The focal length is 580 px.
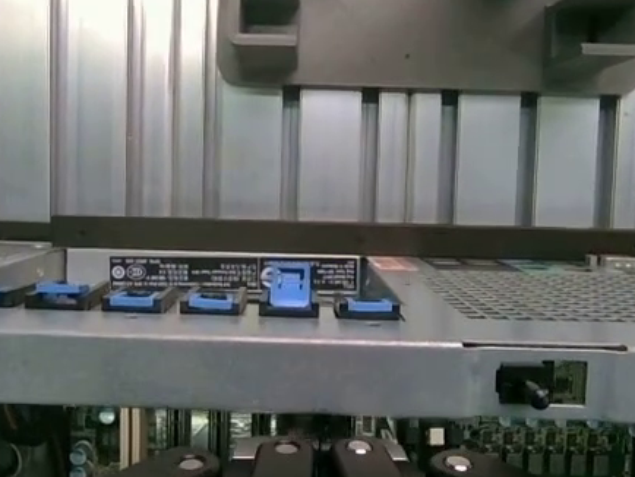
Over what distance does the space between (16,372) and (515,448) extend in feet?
0.783

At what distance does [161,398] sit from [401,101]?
0.209m

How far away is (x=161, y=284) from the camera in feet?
0.906

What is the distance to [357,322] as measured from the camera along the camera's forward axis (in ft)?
0.471

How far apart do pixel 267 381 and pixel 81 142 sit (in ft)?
0.683

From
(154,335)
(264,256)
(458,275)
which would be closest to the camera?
(154,335)

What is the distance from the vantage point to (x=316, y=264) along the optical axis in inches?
10.92

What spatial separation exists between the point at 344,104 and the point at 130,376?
0.198 m

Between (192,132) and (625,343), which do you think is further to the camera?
(192,132)

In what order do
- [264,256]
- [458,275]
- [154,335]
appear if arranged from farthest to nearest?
[264,256] > [458,275] > [154,335]

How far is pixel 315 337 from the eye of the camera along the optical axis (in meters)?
0.128

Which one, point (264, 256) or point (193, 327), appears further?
point (264, 256)

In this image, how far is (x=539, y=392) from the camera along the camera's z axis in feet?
0.391

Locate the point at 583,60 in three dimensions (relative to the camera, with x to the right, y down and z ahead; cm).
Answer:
(11.7, -7.9, 25.7)

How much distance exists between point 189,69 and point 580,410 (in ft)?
0.759

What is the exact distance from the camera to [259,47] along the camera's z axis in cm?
24.8

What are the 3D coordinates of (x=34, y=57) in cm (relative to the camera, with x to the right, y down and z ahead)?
(-14.3, -9.1, 27.9)

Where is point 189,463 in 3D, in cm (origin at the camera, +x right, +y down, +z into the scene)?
(-2.3, 4.0, 10.1)

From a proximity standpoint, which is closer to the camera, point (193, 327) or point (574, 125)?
point (193, 327)

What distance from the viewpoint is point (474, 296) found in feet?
0.607

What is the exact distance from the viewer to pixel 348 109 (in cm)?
28.8

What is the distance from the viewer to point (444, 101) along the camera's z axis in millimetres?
291

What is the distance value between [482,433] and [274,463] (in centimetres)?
20.6
